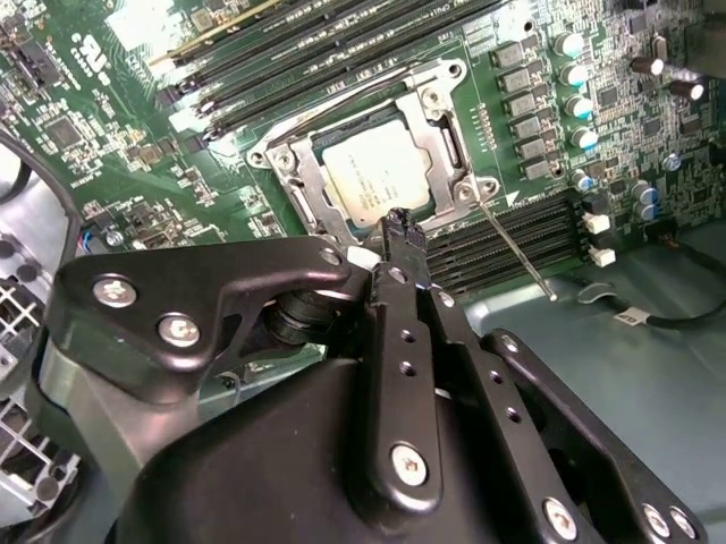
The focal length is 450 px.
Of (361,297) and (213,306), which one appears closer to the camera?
(213,306)

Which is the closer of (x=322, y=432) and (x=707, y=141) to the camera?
(x=322, y=432)

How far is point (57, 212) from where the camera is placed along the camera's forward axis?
23.3 centimetres

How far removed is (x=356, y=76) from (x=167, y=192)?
0.104 meters

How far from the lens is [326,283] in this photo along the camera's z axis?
0.356 feet

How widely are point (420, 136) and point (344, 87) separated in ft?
0.125

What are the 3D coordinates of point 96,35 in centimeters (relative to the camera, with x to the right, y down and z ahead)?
(-10.6, -9.4, 17.8)

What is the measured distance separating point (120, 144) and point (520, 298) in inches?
8.36

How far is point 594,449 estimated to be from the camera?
0.092 metres

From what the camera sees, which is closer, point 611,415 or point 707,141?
point 611,415

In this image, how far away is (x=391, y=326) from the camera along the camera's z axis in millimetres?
95

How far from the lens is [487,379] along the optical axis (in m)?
0.092

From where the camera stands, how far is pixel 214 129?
7.70 inches

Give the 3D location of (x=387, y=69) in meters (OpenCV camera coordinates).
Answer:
(0.011, -0.083, 0.185)

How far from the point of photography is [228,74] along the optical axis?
0.600ft

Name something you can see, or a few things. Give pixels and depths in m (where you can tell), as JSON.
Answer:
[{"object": "cpu cover", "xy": [437, 95], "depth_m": 0.187}, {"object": "thin locking lever", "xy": [516, 253]}]

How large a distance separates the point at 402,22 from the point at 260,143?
0.078m

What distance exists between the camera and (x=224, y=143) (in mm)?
202
